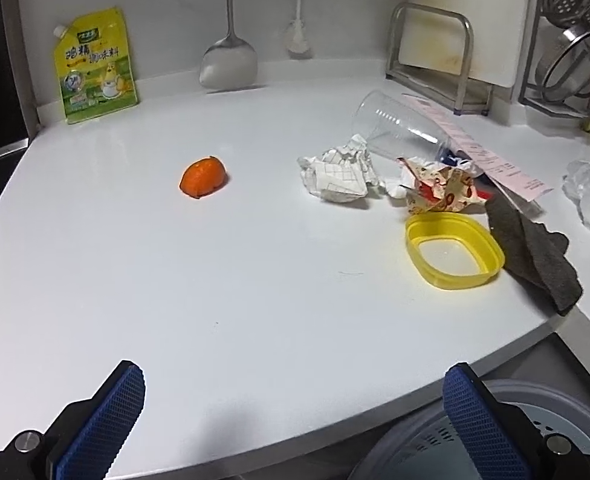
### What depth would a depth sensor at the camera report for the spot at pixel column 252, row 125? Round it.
approximately 47 cm

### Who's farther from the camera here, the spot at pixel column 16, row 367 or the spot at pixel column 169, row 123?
the spot at pixel column 169, row 123

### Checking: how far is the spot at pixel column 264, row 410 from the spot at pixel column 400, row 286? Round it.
approximately 13 cm

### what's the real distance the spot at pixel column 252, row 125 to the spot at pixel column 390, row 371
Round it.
approximately 37 cm

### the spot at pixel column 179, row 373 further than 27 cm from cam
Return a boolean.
false

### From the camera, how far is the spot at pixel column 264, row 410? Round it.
approximately 17 cm

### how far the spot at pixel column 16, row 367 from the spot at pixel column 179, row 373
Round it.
approximately 12 cm

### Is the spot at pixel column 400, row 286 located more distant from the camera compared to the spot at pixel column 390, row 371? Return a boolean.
true

